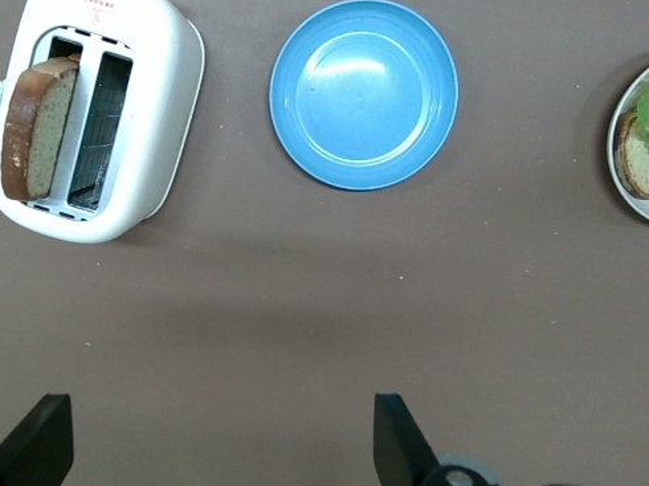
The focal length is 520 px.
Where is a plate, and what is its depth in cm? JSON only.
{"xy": [363, 80], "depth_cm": 55.2}
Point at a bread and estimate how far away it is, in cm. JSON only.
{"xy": [39, 105], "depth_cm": 35.1}
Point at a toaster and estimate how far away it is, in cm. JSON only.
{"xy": [139, 52], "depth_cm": 40.3}
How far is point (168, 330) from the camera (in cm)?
61.2
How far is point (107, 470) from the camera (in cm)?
64.6
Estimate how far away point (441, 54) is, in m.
0.534
